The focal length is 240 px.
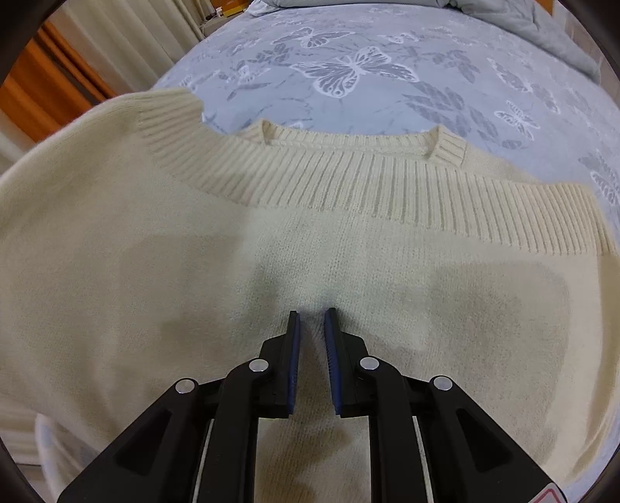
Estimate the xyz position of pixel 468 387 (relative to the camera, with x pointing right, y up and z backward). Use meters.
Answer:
(0.080, -0.064, -0.090)

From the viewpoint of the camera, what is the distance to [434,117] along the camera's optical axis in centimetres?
18.0

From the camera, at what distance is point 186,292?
0.427ft

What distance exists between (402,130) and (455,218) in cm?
10.6

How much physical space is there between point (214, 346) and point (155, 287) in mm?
55

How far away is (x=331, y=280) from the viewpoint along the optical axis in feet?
0.412

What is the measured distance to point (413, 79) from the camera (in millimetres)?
206

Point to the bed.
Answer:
(349,51)

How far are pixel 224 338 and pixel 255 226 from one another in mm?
70

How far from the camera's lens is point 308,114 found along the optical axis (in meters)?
0.211

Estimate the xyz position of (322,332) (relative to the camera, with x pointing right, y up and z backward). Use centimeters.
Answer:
(0.6, -3.6, -11.6)

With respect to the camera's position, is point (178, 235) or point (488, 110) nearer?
point (178, 235)

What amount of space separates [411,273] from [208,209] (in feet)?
0.443

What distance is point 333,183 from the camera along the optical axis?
153 millimetres

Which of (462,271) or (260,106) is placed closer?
(462,271)

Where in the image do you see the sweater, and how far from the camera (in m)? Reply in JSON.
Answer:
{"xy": [193, 250], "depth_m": 0.140}

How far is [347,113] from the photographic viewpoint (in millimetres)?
201

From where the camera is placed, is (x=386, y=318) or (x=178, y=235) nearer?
(x=386, y=318)

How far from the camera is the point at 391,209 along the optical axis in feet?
0.449
